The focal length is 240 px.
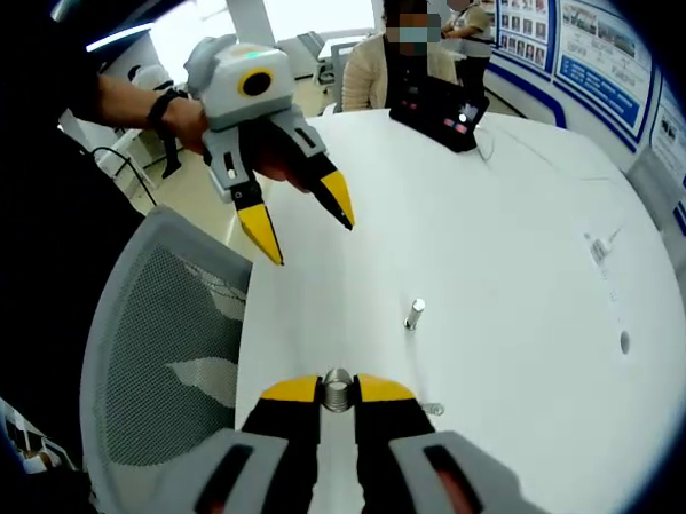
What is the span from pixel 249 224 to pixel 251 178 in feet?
0.13

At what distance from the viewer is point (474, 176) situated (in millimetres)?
377

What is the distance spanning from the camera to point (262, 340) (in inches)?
10.45

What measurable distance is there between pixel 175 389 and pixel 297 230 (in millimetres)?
285

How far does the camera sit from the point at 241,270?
1.064ft

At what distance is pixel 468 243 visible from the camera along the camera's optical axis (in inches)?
11.92

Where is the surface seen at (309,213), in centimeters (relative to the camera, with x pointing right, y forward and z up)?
(-5.2, 37.1, 6.8)

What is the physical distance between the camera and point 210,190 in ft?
6.08

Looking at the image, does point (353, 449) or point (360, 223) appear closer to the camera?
point (353, 449)

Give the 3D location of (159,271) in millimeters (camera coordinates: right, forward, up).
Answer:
(-219, 228, -16)

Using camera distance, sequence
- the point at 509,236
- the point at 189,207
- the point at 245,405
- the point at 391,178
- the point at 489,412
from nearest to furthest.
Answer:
the point at 489,412
the point at 245,405
the point at 509,236
the point at 391,178
the point at 189,207

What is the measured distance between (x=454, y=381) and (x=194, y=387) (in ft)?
1.04

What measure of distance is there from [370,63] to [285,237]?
73.9 cm

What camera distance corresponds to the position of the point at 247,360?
25.3 centimetres

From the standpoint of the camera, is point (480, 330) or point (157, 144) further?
point (157, 144)

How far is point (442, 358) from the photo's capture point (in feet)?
0.75

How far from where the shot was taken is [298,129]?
18.7 centimetres

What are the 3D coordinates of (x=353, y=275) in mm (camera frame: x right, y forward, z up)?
(13, 300, -23)

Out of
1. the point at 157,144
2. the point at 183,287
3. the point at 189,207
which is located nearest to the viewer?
the point at 183,287

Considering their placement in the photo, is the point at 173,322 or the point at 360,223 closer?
the point at 173,322

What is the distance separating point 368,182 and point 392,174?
4.8 centimetres

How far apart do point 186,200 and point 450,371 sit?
2358mm

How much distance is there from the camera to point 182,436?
0.19 metres
